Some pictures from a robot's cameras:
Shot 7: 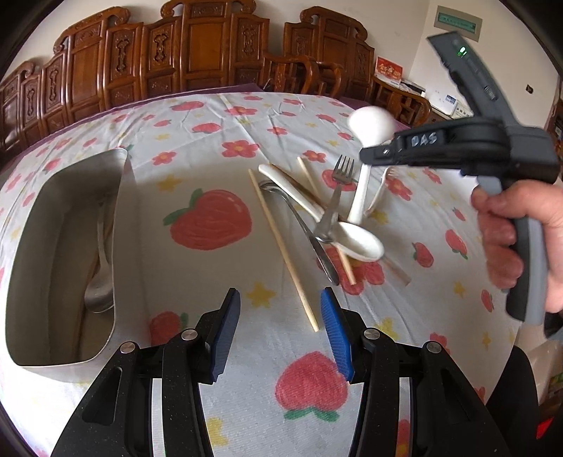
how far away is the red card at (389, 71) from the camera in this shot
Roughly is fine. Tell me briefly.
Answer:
The camera is 111 cm from the red card at (389, 71).
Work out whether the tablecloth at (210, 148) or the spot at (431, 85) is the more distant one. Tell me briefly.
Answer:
That would be the spot at (431, 85).
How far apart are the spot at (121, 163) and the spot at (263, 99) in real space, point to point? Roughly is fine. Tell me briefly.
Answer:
The distance is about 42 cm.
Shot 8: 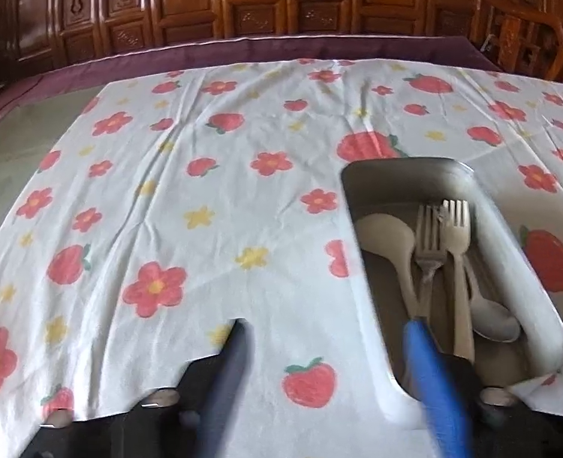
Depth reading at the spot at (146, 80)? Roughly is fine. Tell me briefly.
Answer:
Somewhere near 61 cm.
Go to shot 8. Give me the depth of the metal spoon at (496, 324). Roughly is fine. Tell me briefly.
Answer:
Estimated at 22 cm.
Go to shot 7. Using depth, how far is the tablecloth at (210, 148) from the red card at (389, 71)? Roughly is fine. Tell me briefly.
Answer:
roughly 168 cm
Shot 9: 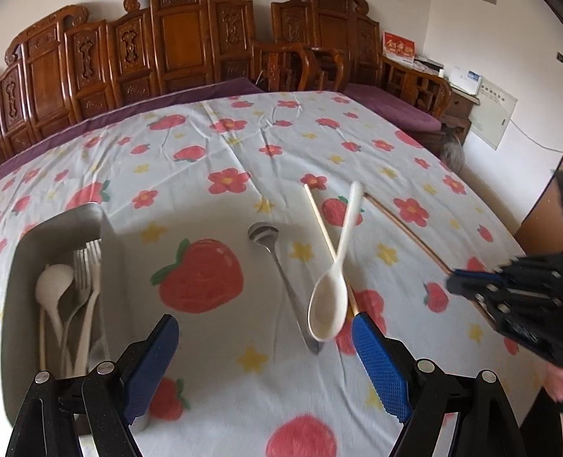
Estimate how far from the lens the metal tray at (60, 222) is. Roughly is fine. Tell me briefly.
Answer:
It's about 18 cm away.
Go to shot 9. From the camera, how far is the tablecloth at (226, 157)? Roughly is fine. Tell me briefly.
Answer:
I'd say 34 cm.
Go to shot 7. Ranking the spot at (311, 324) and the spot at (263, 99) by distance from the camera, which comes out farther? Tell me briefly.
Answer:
The spot at (263, 99) is more distant.
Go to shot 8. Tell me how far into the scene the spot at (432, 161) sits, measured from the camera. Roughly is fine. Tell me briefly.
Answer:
Somewhere near 30 cm.
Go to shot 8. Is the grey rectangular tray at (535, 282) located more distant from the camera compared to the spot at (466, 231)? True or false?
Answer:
False
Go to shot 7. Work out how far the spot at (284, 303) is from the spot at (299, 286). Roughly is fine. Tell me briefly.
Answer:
About 2 cm apart.
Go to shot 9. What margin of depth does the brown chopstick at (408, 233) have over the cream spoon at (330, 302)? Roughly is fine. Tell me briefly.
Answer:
Depth difference is 7 cm.
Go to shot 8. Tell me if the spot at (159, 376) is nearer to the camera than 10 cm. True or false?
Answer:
False
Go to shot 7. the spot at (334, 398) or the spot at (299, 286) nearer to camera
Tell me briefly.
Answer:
The spot at (334, 398), by the look of it.
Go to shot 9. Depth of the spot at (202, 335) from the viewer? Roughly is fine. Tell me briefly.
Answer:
Depth: 17 cm.
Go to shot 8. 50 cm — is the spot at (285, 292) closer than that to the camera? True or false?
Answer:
True
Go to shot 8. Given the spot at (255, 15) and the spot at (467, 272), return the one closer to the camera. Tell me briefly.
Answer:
Closer: the spot at (467, 272)
